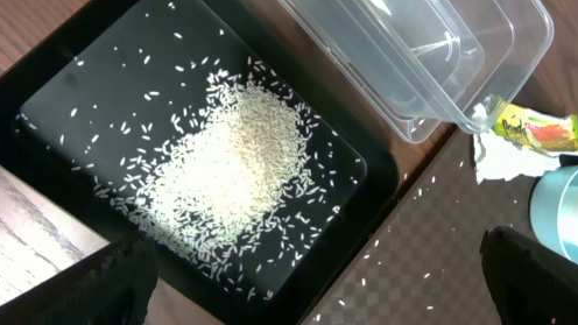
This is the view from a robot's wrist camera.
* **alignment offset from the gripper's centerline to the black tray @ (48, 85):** left: 19.3cm, down: 2.8cm
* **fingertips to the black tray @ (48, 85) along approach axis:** 18.2cm
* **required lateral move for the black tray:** left
